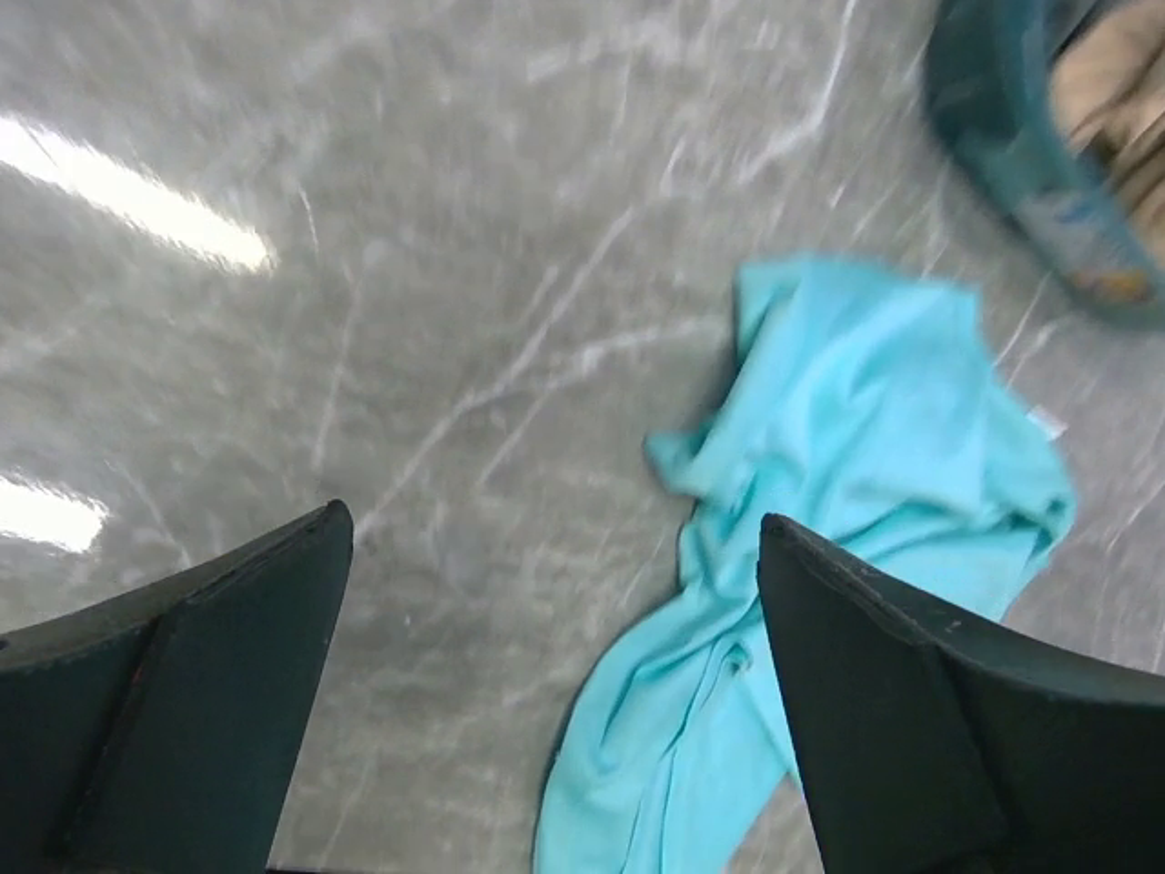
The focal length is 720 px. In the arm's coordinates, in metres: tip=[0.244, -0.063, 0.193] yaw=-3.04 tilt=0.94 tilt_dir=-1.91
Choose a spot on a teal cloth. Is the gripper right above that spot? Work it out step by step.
Teal cloth: pixel (867, 423)
Spot straight below the gripper: (361, 458)
Error right in the image ≈ 0.253 m
Error up in the image ≈ 0.014 m
Image right, in the arm's axes = (cos(yaw), sin(yaw)) = (cos(-3.04), sin(-3.04)) = (-0.995, -0.101)
Image up, in the arm's axes = (-sin(yaw), cos(yaw)) = (0.101, -0.995)
Move = error right · image right + error up · image up = 0.253 · (-0.995, -0.101) + 0.014 · (0.101, -0.995) = (-0.250, -0.039) m
Goal = tip + move = (0.244, -0.063) + (-0.250, -0.039) = (-0.006, -0.102) m
Distance to move = √((-0.250)² + (-0.039)²) = 0.253 m
Lined up (within 0.02 m)? 0.253 ≥ 0.02, so no
